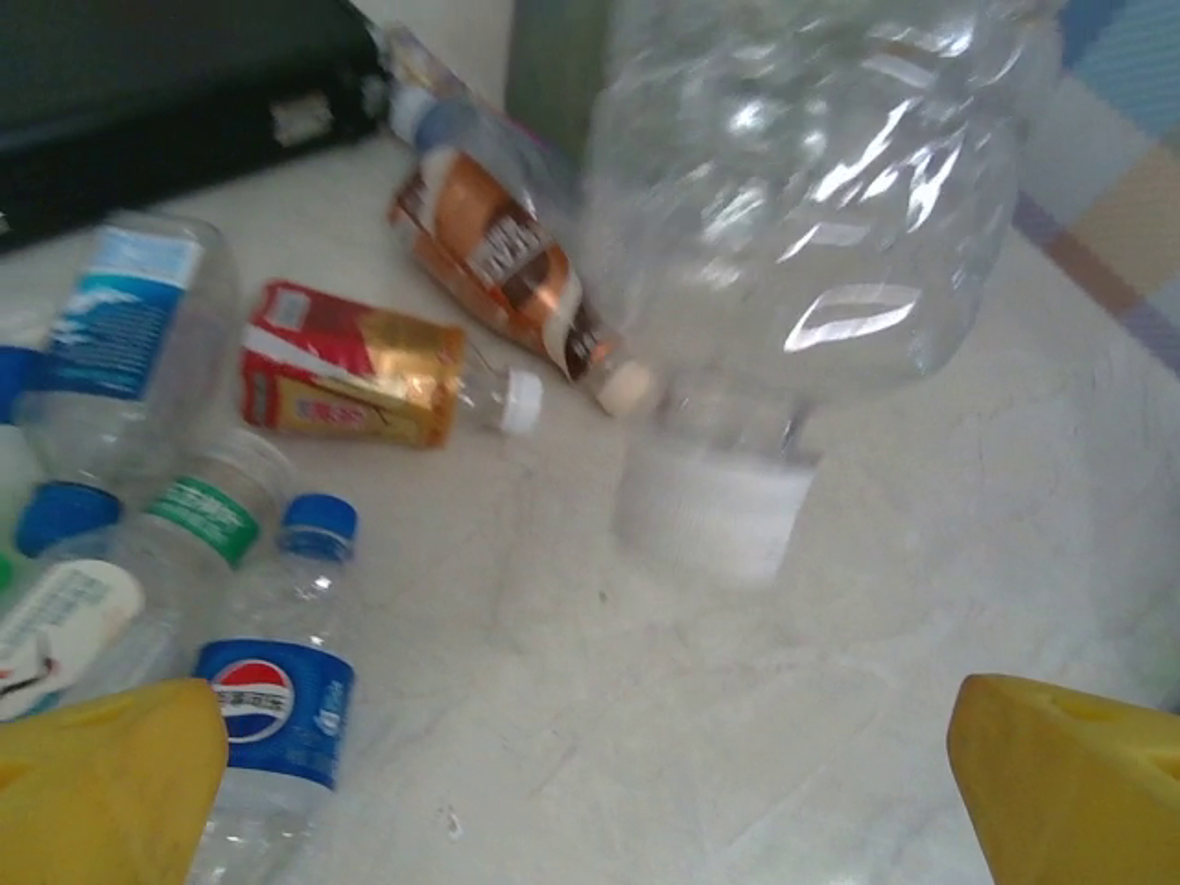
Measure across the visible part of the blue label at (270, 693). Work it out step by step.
Physical span ≈ 3.9 cm
Endpoints: (257, 769), (280, 642)
Span in pixels = sqrt((280 - 257)^2 + (769 - 642)^2) = 129 px
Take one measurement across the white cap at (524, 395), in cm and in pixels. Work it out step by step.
Physical span ≈ 3.0 cm
Endpoints: (518, 434), (528, 372)
Span in pixels = sqrt((528 - 518)^2 + (434 - 372)^2) = 63 px
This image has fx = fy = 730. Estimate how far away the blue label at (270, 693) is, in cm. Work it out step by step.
Depth = focal length * physical span / span in pixels = 730 * 3.9 / 129 = 22.1 cm
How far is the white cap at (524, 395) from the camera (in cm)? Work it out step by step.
Depth = focal length * physical span / span in pixels = 730 * 3.0 / 63 = 34.8 cm
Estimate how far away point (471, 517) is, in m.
0.343
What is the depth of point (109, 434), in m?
0.272
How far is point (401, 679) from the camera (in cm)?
29.9
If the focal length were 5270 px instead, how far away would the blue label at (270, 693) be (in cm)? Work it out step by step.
Depth = focal length * physical span / span in pixels = 5270 * 3.9 / 129 = 159.3 cm
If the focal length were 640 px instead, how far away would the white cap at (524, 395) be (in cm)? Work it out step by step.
Depth = focal length * physical span / span in pixels = 640 * 3.0 / 63 = 30.5 cm
